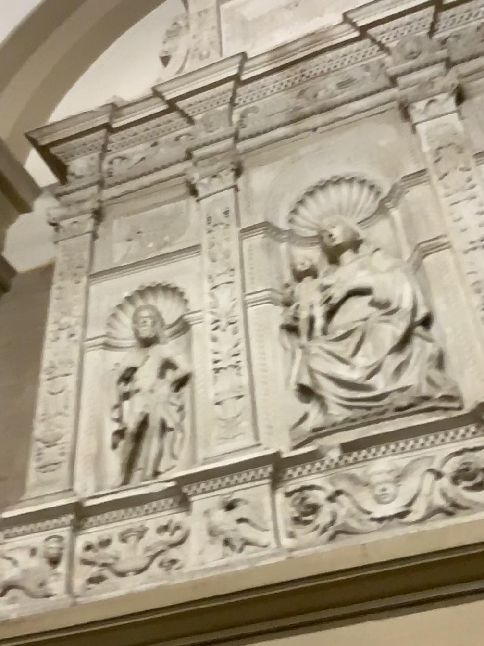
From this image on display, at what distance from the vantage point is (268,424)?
6.99 feet

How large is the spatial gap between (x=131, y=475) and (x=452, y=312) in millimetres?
1017

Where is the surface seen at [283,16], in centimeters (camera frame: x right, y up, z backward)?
(17, 129, -329)

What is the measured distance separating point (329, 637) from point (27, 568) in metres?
0.84

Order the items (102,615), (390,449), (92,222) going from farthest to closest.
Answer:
(92,222) > (390,449) > (102,615)

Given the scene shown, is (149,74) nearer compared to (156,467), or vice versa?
(156,467)

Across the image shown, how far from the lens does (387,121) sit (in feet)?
8.95

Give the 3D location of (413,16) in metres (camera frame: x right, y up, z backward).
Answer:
(0.64, 1.15, -2.92)

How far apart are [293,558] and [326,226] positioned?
119 centimetres

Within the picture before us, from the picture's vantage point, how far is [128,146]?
313cm

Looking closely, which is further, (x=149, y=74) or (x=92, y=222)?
(x=149, y=74)

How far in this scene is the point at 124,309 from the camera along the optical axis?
8.67 feet

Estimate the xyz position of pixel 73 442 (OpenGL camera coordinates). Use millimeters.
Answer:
(-505, -359, -2333)

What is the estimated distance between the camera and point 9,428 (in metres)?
2.72

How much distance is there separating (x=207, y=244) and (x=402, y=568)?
1.37 m

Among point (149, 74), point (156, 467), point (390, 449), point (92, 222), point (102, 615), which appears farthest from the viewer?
point (149, 74)

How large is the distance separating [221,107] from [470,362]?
1.56 metres

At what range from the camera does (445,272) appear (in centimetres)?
221

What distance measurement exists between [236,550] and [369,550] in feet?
1.23

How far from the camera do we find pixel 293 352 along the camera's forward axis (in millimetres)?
2227

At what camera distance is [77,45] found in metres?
4.04

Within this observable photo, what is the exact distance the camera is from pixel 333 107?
112 inches

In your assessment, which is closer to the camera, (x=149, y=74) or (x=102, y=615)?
(x=102, y=615)
